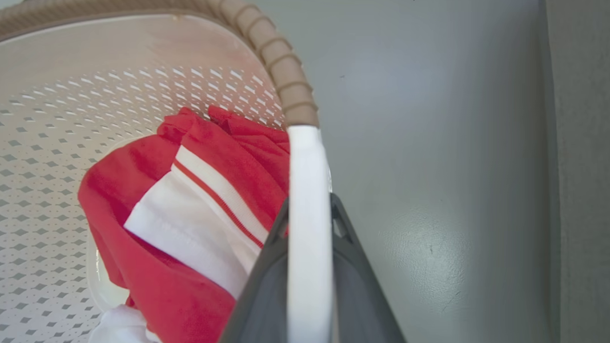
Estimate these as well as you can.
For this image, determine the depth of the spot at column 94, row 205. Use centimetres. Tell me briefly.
The camera is 16.8 cm from the spot at column 94, row 205.
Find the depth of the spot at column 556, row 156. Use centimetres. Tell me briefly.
I'd say 23.8 cm.
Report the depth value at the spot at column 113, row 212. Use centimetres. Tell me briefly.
17.0 cm.
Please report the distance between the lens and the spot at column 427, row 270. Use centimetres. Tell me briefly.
The camera is 34.3 cm from the spot at column 427, row 270.
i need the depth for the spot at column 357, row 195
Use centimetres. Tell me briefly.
Estimated at 38.2 cm.
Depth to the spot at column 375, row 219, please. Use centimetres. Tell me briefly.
Roughly 37.0 cm from the viewpoint.
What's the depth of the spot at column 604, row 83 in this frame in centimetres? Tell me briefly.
I'd say 18.7 cm.
